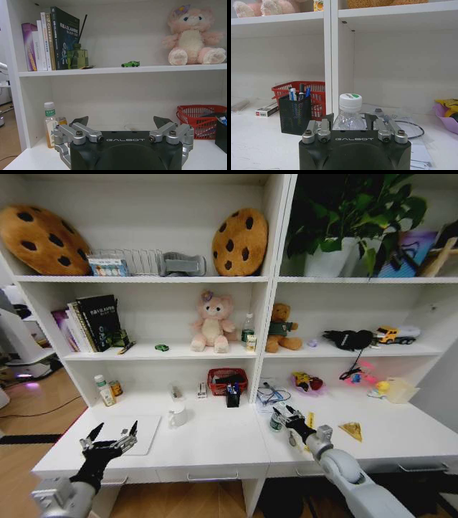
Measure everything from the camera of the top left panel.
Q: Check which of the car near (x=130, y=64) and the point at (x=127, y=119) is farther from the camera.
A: The point at (x=127, y=119).
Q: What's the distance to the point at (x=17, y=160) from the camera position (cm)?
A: 55.3 centimetres.
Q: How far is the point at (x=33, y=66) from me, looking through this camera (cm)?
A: 62.0 centimetres.
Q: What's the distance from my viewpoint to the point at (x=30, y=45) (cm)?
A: 60.4 centimetres.
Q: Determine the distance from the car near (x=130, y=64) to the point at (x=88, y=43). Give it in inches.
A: 12.1 inches.
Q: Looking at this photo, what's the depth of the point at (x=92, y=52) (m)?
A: 0.769 metres.
